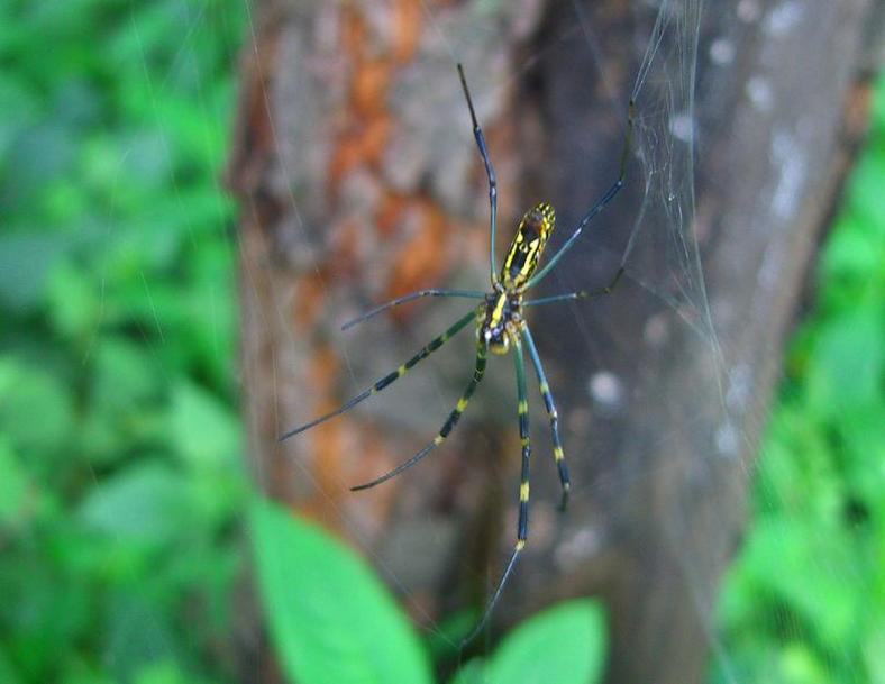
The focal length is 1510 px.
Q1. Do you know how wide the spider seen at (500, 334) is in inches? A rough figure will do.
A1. 2

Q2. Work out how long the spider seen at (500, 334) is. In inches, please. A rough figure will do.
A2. 4

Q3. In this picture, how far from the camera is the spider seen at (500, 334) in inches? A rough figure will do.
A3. 11

